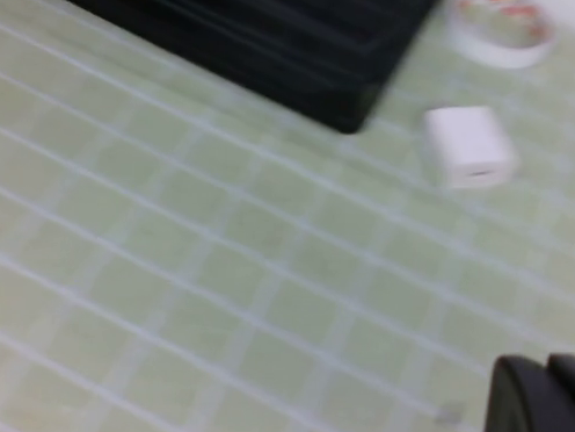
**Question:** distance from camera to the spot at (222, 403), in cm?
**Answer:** 37.9 cm

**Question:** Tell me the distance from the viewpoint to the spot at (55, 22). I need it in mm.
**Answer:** 520 mm

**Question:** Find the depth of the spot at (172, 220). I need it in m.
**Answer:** 0.441 m

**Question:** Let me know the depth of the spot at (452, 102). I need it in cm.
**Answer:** 55.6 cm

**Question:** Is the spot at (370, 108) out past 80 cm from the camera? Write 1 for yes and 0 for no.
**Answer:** 0

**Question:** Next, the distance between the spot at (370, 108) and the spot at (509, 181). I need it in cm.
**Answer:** 11.3 cm

